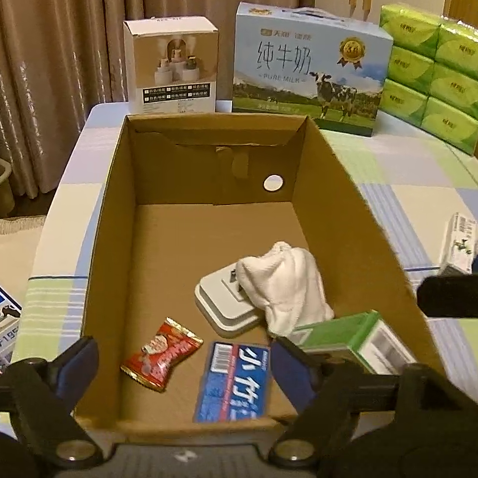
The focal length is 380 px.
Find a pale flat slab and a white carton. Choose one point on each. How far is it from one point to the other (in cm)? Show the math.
Pale flat slab: at (221, 302), depth ≈ 34.4 cm
White carton: at (171, 67), depth ≈ 52.6 cm
Offset in the image plane ≈ 33.5 cm
Depth offset = 52.6 − 34.4 = 18.2 cm
Straight-line distance = √(offset in the image plane² + depth offset²) = √(33.5² + 18.2²) = 38.1 cm
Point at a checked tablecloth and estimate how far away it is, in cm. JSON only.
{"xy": [442, 185], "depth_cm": 52.7}
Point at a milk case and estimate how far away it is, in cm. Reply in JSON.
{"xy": [311, 69], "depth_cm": 56.2}
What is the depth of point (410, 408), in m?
0.068
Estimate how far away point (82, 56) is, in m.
1.349
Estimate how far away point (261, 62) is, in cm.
57.3
